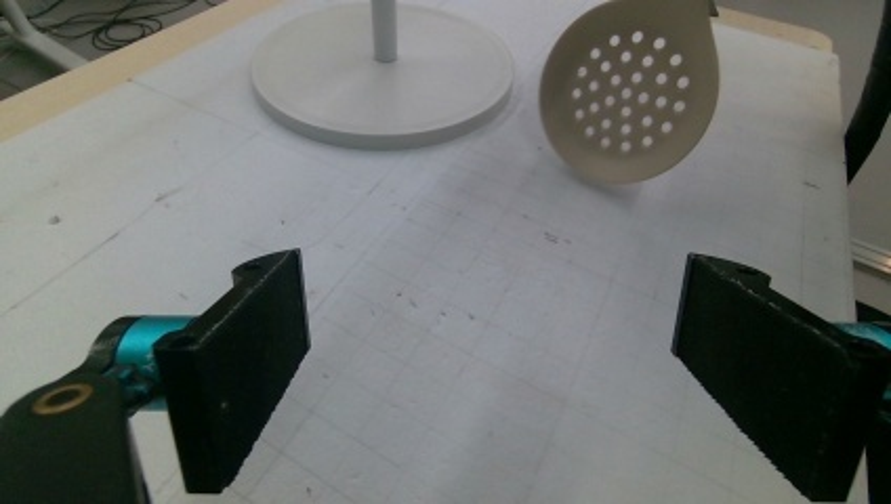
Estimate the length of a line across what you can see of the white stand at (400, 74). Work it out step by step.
Actual size ≈ 20.0 cm
Edges: (253, 74), (511, 74)
Size in pixels = 511 - 253 = 258 px
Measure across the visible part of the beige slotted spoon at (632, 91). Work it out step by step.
Actual size ≈ 9.8 cm
Edges: (541, 91), (717, 91)
Size in pixels = 717 - 541 = 176 px
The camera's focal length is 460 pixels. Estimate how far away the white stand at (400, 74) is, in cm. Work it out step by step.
Depth = focal length · actual size / size in pixels = 460 · 20.0 / 258 = 35.7 cm
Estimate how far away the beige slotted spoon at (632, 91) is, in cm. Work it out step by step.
Depth = focal length · actual size / size in pixels = 460 · 9.8 / 176 = 25.6 cm
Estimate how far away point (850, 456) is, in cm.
6.3
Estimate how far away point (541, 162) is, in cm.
31.3
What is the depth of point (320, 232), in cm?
26.4
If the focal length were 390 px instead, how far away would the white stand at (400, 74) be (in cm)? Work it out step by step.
Depth = focal length · actual size / size in pixels = 390 · 20.0 / 258 = 30.2 cm
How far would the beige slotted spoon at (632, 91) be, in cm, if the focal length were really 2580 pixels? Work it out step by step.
Depth = focal length · actual size / size in pixels = 2580 · 9.8 / 176 = 143.7 cm
